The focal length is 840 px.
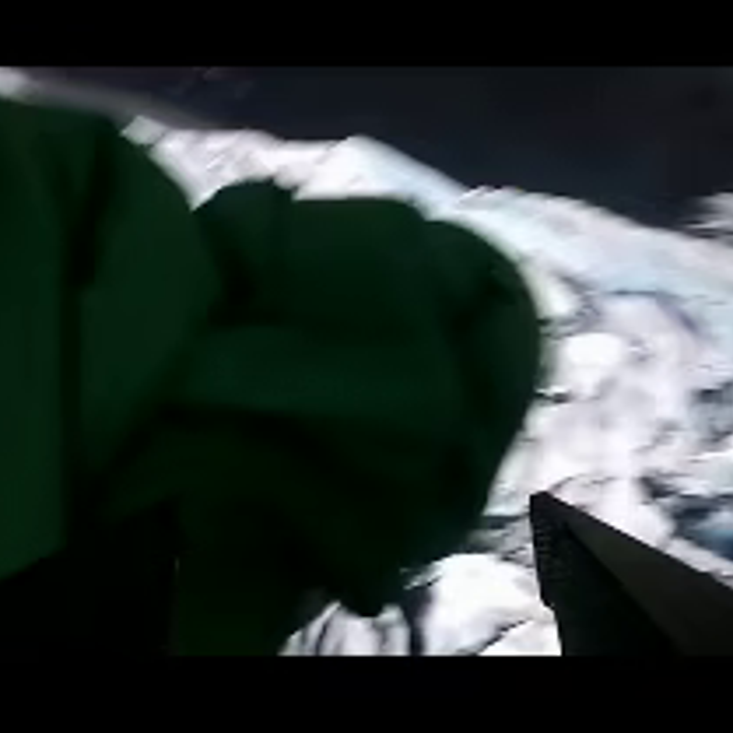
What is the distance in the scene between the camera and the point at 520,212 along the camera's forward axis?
1.148ft

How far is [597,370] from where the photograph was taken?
1.139 ft

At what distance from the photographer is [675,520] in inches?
13.63

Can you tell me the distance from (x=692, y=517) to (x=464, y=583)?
3.93 inches

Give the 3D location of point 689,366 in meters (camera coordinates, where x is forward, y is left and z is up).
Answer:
(0.353, -0.134, 0.000)

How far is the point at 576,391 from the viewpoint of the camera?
0.34m

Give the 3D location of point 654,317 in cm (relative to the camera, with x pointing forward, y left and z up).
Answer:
(35.3, -12.0, 2.0)

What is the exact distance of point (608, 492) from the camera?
0.34 metres

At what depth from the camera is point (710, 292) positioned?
1.173ft

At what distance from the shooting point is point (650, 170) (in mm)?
360

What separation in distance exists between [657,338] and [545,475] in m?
0.07

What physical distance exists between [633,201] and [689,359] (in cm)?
7.0

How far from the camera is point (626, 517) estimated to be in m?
0.34

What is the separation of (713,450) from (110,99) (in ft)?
0.93

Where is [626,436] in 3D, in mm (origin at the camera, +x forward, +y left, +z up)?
(346, -106, -29)

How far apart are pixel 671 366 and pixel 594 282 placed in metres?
0.05

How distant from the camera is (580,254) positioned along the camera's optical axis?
35.1 centimetres

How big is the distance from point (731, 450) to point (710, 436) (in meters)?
0.01
